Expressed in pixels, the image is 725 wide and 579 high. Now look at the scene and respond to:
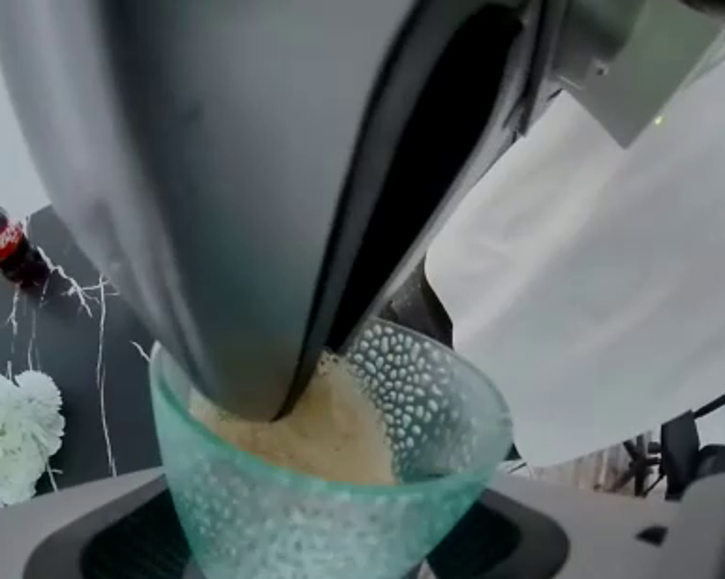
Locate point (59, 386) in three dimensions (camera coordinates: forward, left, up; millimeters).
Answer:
(190, 334, -100)

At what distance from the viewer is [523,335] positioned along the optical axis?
291 millimetres

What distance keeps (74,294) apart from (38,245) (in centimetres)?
13.9

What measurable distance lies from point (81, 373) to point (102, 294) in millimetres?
106

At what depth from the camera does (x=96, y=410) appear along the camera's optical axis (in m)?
0.198

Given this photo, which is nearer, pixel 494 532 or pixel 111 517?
pixel 111 517

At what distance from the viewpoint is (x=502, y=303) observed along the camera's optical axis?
304 millimetres

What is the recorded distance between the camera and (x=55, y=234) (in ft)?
0.904

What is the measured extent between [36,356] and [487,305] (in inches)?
21.22

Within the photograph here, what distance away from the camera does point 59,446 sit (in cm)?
15.5

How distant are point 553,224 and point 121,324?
1.578ft

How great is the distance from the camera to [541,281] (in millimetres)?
274

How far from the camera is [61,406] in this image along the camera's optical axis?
0.181 meters

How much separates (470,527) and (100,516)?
104 millimetres

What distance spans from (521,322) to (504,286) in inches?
1.62

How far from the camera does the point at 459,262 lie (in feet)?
1.116

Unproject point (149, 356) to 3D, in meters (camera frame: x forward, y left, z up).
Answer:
(0.249, 0.233, -0.070)

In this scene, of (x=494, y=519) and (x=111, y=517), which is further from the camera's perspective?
(x=494, y=519)

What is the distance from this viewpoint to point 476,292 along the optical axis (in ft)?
1.065

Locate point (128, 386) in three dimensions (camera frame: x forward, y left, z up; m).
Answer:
(0.225, 0.247, -0.100)
